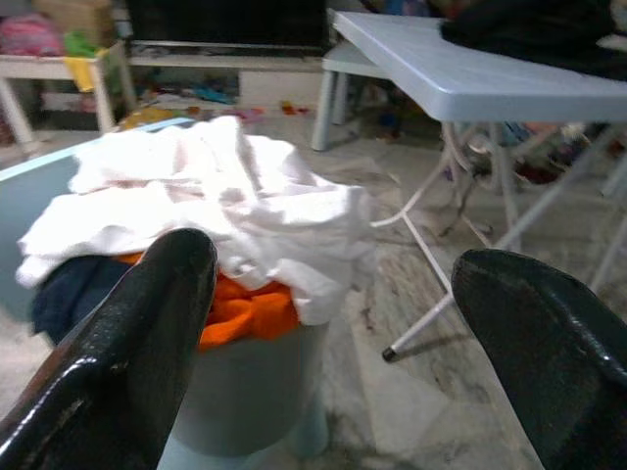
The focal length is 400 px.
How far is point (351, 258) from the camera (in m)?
0.369
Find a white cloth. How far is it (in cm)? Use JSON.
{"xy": [281, 224], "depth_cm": 34.0}
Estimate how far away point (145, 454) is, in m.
0.068
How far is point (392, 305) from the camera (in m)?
1.199
